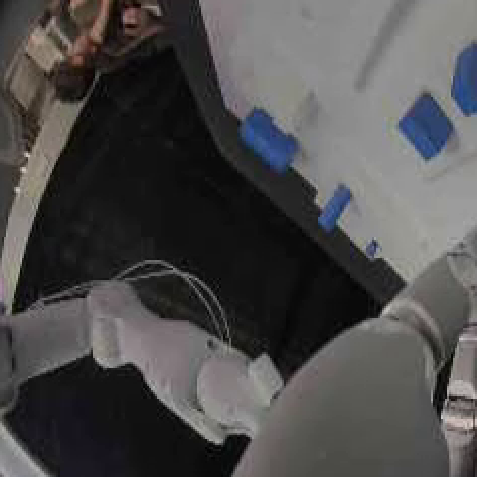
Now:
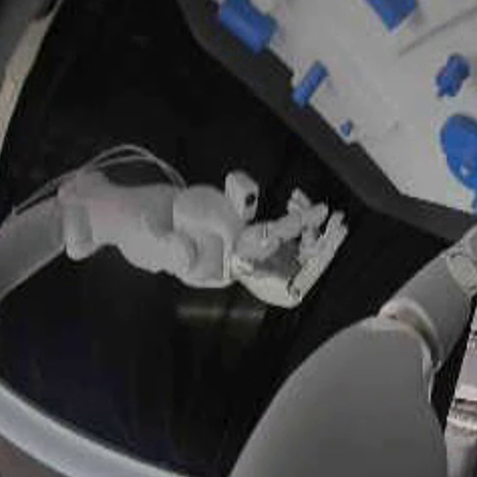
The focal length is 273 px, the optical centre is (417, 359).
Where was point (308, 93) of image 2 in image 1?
[333, 216]
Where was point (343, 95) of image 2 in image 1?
[369, 218]
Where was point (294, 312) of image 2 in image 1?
hidden
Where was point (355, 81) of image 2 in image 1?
[382, 205]
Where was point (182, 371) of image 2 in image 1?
[206, 473]
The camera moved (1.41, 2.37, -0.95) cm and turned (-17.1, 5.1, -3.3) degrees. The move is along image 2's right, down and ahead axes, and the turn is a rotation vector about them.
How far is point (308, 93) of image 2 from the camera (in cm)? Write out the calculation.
Match in image 1: (333, 216)
Lens distortion: too large to triangulate
Depth ~ 19.6 cm
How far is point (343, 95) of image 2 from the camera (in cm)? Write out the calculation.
Match in image 1: (369, 218)
Lens distortion: too large to triangulate
Depth ~ 22.4 cm
